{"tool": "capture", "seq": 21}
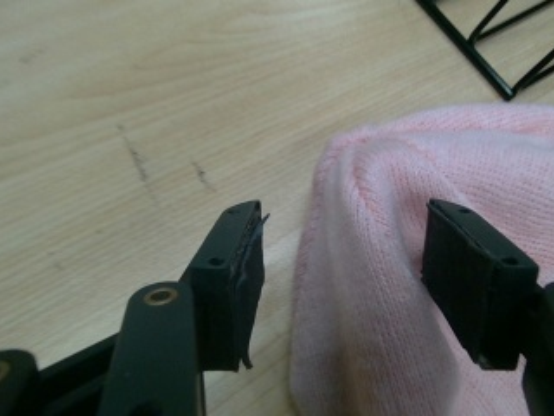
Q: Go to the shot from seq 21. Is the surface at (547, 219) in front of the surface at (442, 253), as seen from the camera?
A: No
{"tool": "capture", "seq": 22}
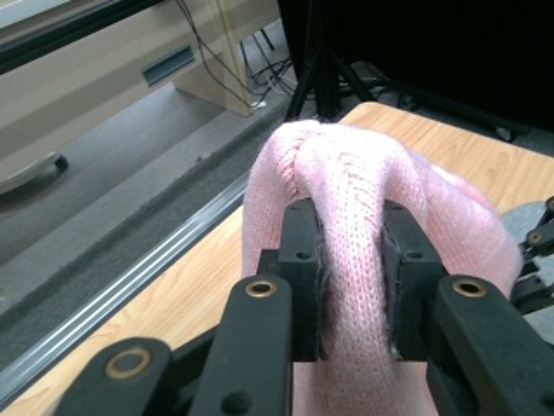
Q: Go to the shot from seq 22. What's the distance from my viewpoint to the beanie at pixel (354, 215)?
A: 8.8 cm
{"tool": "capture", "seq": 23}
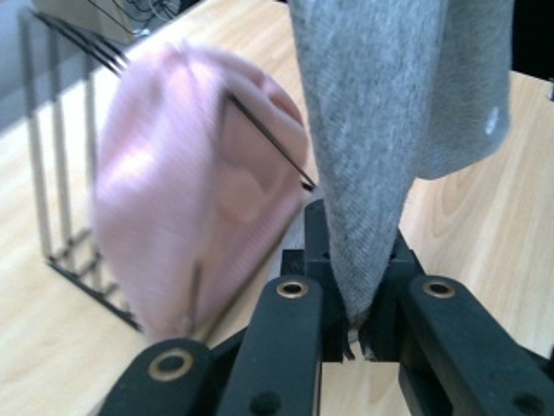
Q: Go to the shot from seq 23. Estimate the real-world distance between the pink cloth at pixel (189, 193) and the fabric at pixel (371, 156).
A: 12.7 cm
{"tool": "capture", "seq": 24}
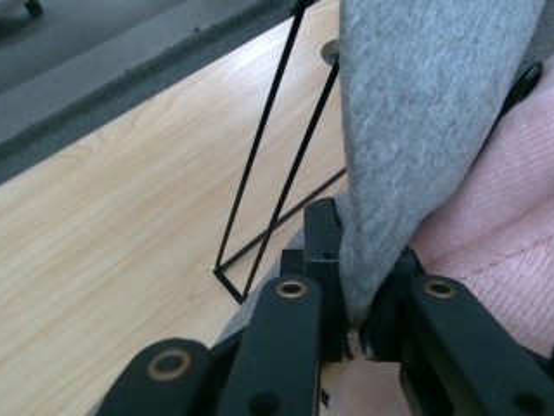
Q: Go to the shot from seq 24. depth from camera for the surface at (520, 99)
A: 8.6 cm
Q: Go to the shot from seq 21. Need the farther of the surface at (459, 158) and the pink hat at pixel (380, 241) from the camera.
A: The surface at (459, 158)
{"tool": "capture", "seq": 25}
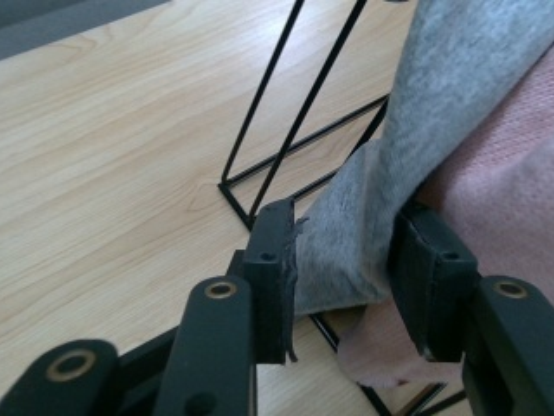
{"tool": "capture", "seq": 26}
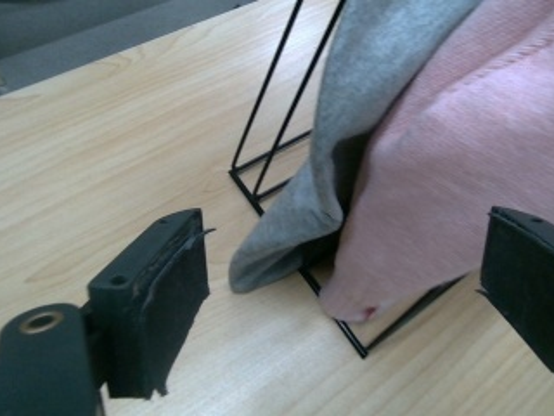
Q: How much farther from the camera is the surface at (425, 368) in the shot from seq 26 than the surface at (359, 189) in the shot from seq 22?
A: 12.2 cm
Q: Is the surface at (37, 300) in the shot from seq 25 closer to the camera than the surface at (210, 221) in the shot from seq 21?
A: No
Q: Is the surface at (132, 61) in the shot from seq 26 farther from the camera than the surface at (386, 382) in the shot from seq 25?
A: Yes
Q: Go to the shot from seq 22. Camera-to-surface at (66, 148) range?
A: 181.8 cm
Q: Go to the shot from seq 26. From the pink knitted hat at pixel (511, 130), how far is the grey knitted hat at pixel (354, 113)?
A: 4.8 cm
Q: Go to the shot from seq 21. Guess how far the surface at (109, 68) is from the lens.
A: 17.8 cm
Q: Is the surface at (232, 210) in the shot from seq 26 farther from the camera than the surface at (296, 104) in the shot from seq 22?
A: No
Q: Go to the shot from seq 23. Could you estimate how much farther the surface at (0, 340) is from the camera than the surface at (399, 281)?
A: 22.6 cm
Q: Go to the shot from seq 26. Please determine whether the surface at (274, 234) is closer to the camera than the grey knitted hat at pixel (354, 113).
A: No
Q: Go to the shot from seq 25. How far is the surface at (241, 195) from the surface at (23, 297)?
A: 12.4 cm
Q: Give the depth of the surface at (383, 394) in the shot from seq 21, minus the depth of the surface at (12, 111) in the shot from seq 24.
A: -114.2 cm
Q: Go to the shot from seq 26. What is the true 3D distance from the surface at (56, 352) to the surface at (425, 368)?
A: 20.8 cm
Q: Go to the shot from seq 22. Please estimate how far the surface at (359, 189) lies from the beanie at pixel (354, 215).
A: 0.7 cm
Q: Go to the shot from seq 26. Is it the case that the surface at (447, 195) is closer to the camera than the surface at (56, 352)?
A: No
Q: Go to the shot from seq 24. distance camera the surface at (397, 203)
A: 7.3 cm
